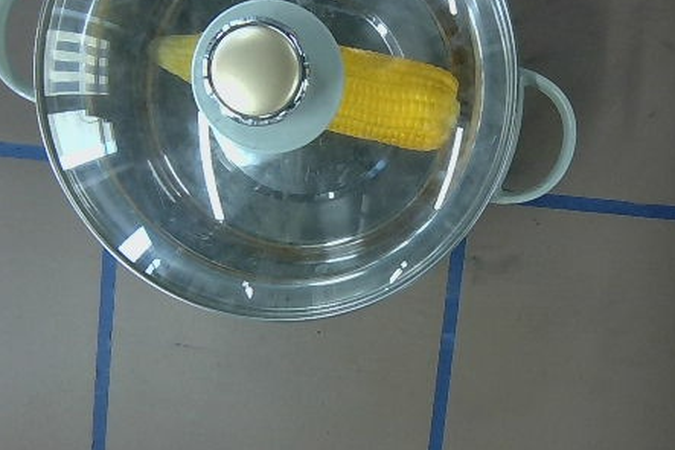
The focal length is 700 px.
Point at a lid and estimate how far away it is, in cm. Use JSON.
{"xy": [278, 102], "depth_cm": 29.2}
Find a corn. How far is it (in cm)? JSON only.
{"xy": [399, 102], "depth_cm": 39.1}
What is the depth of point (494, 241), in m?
0.50
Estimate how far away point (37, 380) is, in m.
0.51
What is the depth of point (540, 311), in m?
0.50
